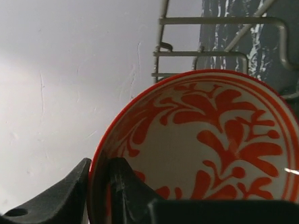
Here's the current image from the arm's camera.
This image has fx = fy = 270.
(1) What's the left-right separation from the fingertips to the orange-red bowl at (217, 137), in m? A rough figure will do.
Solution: 0.07 to the right
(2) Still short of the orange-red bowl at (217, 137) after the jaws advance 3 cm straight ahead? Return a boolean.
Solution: false
